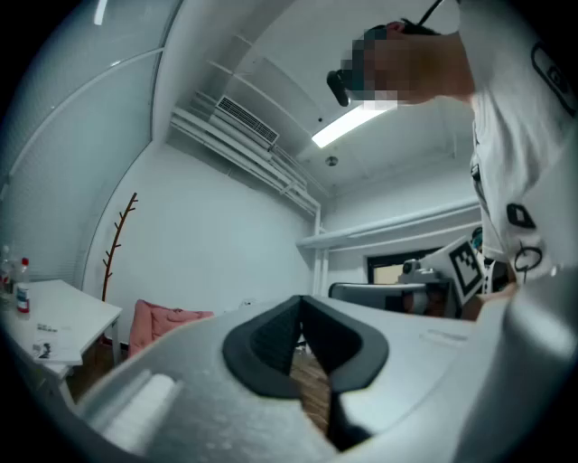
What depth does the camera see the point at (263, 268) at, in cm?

207 cm

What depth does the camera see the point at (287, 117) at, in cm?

169 cm

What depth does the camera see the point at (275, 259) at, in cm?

226 cm

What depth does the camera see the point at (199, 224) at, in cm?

153 cm

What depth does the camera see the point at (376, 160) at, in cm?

203 cm

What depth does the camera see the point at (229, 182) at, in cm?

193 cm

